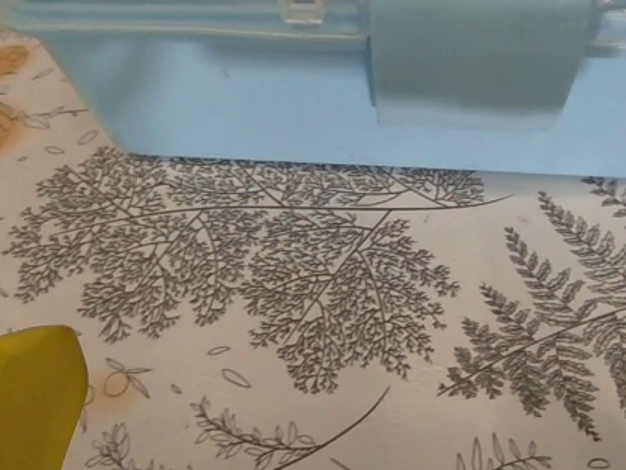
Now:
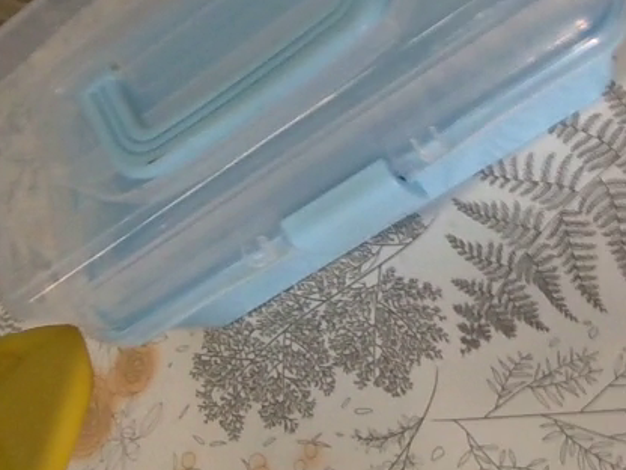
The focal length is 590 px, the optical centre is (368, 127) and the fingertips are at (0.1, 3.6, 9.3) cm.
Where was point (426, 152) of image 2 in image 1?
out of view
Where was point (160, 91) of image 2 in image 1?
out of view
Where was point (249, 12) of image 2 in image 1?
out of view
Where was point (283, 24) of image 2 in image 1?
out of view
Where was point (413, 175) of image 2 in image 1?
[591, 53]
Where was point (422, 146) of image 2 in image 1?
out of view
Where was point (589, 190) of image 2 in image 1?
out of view
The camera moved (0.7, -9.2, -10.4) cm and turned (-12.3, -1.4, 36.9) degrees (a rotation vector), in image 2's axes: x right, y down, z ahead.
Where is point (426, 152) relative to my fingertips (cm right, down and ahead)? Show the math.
In image 1: out of view, so can't triangulate
Depth ~ 22.3 cm
Right of the camera = (x - centre x) * depth / focal length = (426 - 368) * 22.3 / 590 = 2.2 cm
Down from the camera = (y - centre y) * depth / focal length = (152 - 127) * 22.3 / 590 = 0.9 cm
From the fingertips = (right, down, depth) - fingertips = (2.2, 0.9, 22.3) - (0.1, 3.6, 9.3) = (2.1, -2.7, 13.0) cm
If I closed now, would that point be between the fingertips? no
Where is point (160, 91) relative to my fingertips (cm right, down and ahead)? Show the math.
In image 1: out of view, so can't triangulate
Depth ~ 21.9 cm
Right of the camera = (x - centre x) * depth / focal length = (160 - 368) * 21.9 / 590 = -7.7 cm
Down from the camera = (y - centre y) * depth / focal length = (91 - 127) * 21.9 / 590 = -1.3 cm
From the fingertips = (right, down, depth) - fingertips = (-7.7, -1.3, 21.9) - (0.1, 3.6, 9.3) = (-7.8, -4.9, 12.6) cm
If I closed now, would that point be between the fingertips? no
